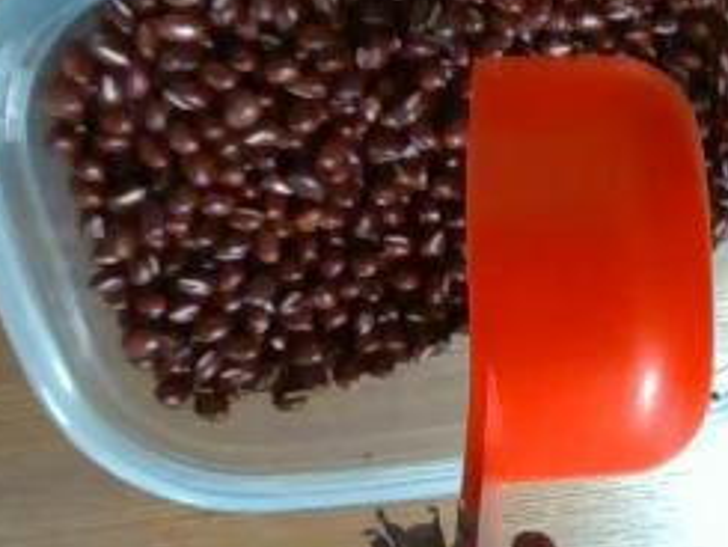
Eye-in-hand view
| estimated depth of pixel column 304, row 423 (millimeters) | 217 |
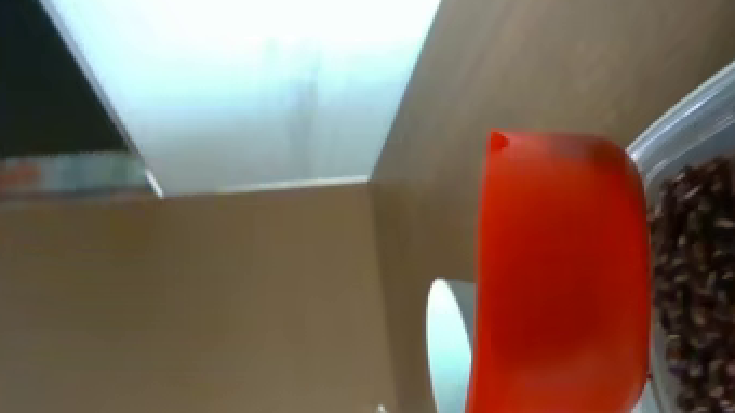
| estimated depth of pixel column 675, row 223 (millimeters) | 220 |
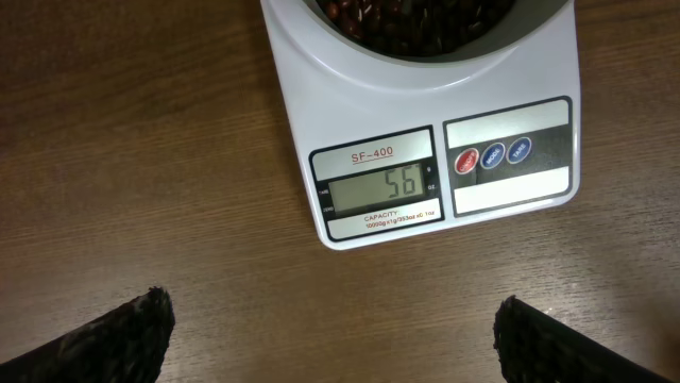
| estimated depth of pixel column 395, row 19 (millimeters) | 189 |
